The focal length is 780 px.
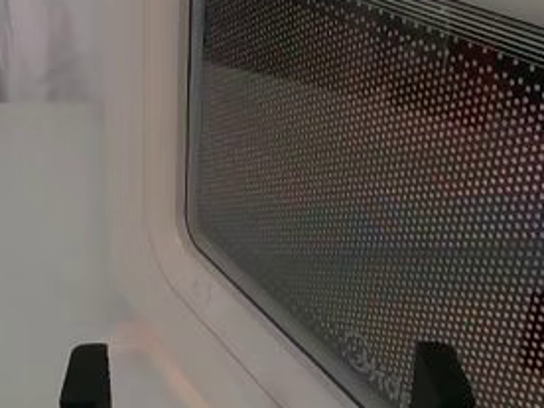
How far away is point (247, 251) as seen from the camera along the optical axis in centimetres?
29.1

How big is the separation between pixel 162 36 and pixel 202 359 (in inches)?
5.17

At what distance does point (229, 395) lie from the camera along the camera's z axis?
1.028 feet

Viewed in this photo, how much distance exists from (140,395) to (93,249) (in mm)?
124

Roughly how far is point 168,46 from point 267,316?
107 millimetres

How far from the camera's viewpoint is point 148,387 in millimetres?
354

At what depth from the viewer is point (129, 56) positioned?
0.315 meters

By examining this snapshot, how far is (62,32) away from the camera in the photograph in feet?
2.184

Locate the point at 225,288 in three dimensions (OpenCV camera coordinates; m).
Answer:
(-0.018, 0.031, 0.302)

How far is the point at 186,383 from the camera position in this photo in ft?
1.159

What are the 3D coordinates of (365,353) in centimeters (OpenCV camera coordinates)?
(2.8, 4.5, 24.9)

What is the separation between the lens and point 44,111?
0.621 meters

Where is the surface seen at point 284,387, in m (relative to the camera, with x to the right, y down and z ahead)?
(0.004, 0.062, 0.278)

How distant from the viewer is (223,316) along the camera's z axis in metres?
0.305

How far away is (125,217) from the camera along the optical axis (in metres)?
0.353
